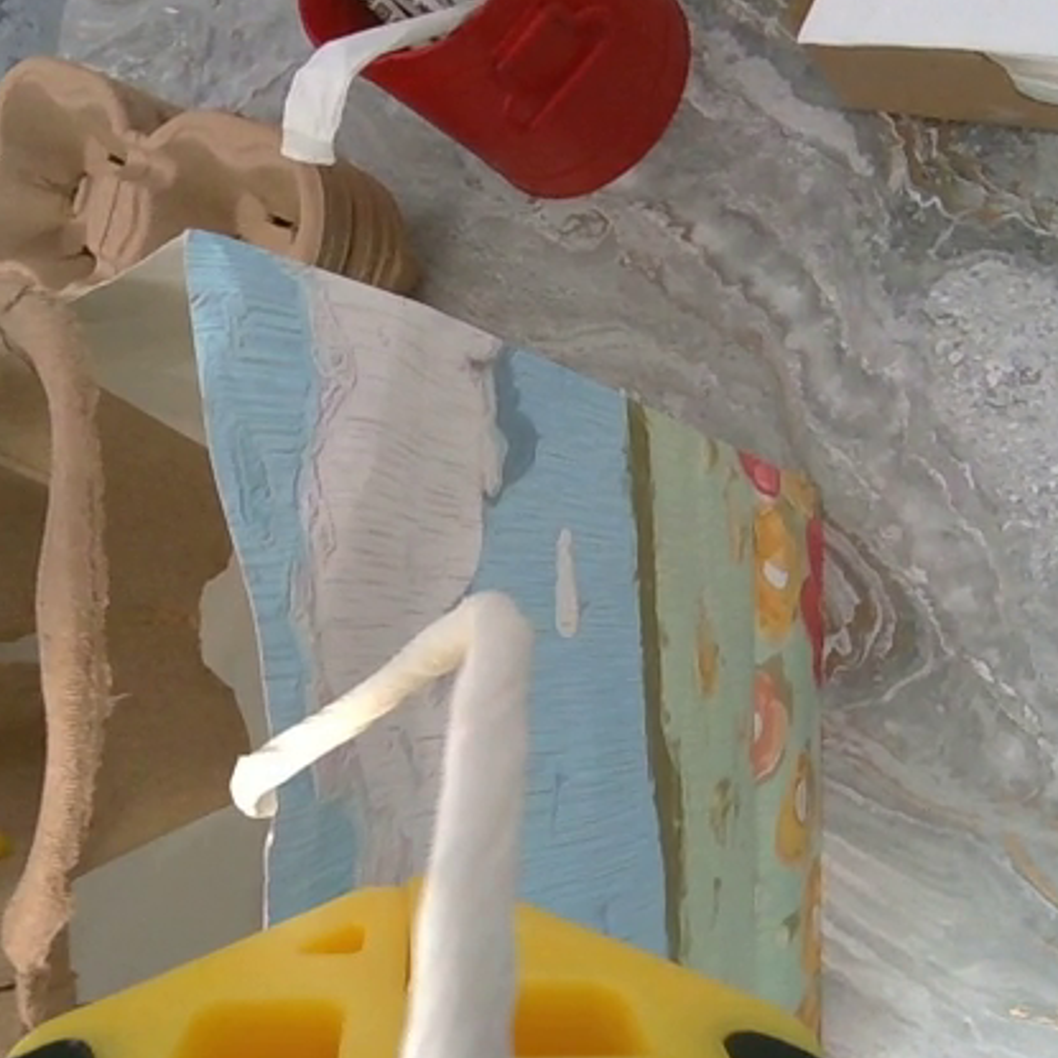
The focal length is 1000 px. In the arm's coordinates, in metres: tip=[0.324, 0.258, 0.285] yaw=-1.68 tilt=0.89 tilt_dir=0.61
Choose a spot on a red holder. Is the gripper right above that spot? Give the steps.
Red holder: pixel (559, 80)
Going straight down, the gripper lands at: (966, 784)
Offset right in the image ≈ -0.078 m
Offset up in the image ≈ 0.229 m
Image right, in the arm's axes = (cos(yaw), sin(yaw)) = (cos(-1.68), sin(-1.68)) = (-0.109, -0.994)
Image up, in the arm's axes = (-sin(yaw), cos(yaw)) = (0.994, -0.109)
Move = offset right * image right + offset up * image up = -0.078 * (-0.109, -0.994) + 0.229 * (0.994, -0.109) = (0.236, 0.053) m
New position = tip + move = (0.324, 0.258) + (0.236, 0.053) = (0.560, 0.311) m
Distance to move = sqrt(0.236^2 + 0.053^2) = 0.242 m
Lined up (within 0.02 m)? 0.242 >= 0.02, so no
